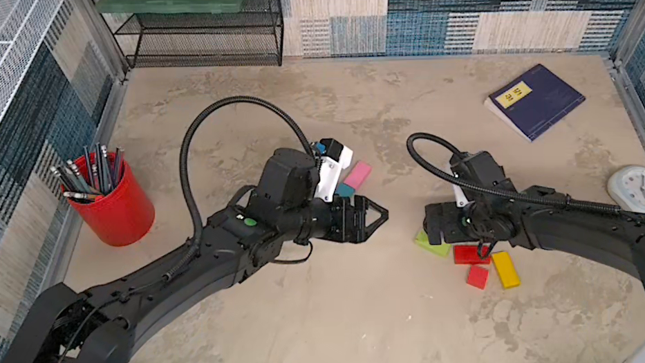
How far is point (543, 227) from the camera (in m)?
0.642
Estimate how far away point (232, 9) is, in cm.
95.8
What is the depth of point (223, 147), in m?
1.087
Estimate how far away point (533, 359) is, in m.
0.823
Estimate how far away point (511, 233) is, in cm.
68.9
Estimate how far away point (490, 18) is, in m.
1.206
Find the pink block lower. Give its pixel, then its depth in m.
(359, 171), 1.034 m
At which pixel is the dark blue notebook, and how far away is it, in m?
(537, 99), 1.148 m
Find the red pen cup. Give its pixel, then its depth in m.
(98, 186), 0.903 m
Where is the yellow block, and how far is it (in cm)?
(508, 273), 90.2 cm
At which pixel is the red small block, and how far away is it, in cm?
(478, 276), 90.5 cm
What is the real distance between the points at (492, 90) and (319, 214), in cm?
59.1
